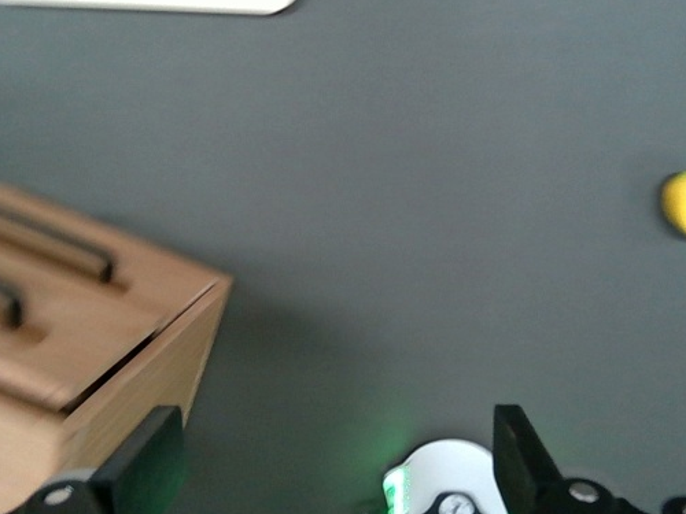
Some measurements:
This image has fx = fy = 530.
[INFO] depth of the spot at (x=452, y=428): 72.7 centimeters
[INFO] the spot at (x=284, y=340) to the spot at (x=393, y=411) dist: 17.8 centimeters
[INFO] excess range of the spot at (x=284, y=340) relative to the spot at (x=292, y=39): 12.2 centimeters
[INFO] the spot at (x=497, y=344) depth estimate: 68.1 centimeters
